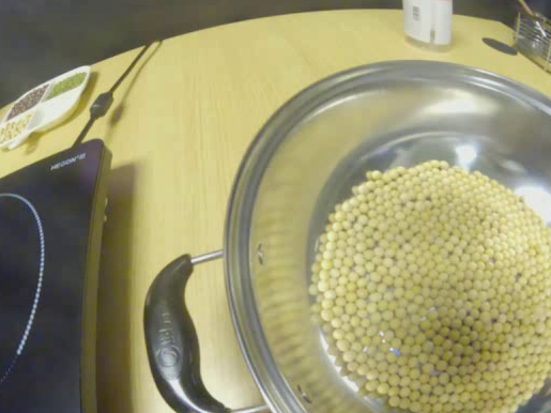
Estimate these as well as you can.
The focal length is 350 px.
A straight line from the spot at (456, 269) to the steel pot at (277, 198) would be 12 centimetres long.
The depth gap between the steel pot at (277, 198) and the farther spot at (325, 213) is 3 centimetres.
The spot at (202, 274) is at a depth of 21 centimetres.
